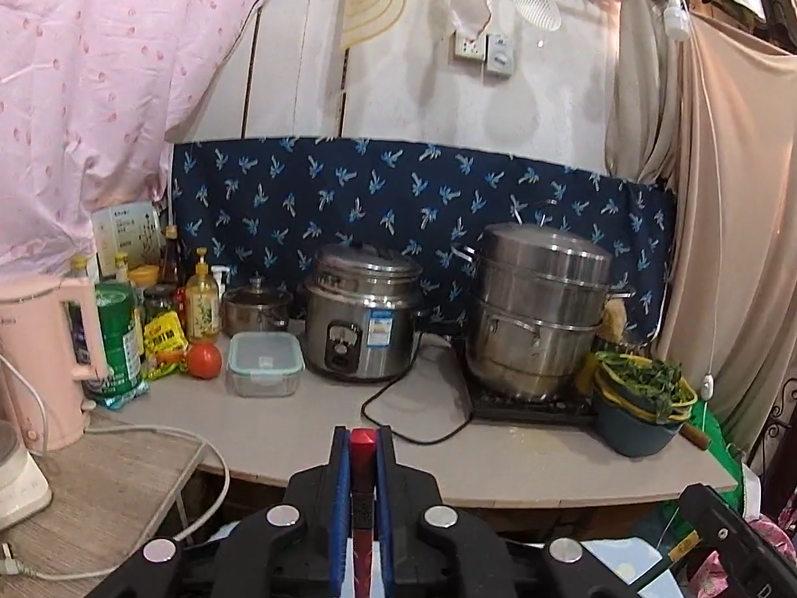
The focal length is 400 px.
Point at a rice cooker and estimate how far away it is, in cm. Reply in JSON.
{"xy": [362, 319], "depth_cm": 78.8}
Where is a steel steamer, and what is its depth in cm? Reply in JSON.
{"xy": [539, 306], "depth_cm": 68.0}
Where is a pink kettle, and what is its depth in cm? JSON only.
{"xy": [39, 353], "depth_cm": 42.8}
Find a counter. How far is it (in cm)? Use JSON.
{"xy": [493, 464], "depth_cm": 63.2}
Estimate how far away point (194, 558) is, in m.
0.065
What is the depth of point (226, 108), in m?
1.016
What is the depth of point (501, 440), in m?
0.702
